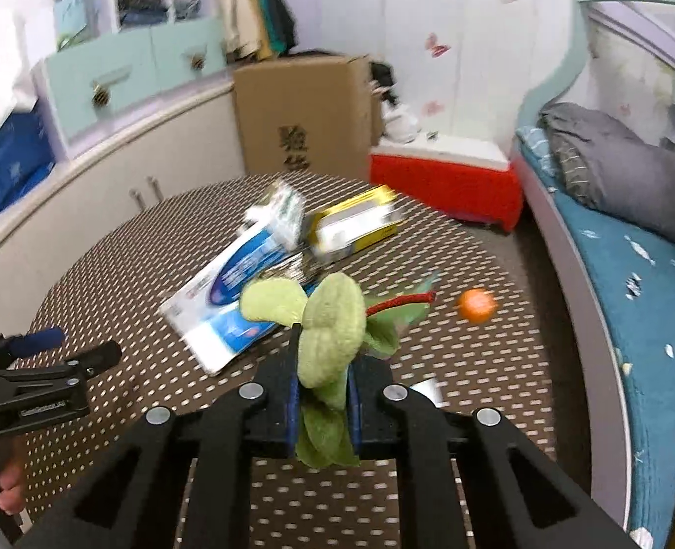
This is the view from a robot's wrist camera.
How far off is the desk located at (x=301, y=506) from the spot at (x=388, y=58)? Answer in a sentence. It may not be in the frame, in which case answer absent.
The spot at (x=388, y=58) and the desk located at (x=301, y=506) are 1.688 metres apart.

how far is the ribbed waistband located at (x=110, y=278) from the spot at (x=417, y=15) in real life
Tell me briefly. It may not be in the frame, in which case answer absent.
absent

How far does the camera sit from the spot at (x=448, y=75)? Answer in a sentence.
Judging by eye, the spot at (x=448, y=75) is 1.245 metres from the camera.

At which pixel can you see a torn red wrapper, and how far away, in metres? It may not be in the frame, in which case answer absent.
absent

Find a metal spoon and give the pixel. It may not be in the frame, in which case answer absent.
absent

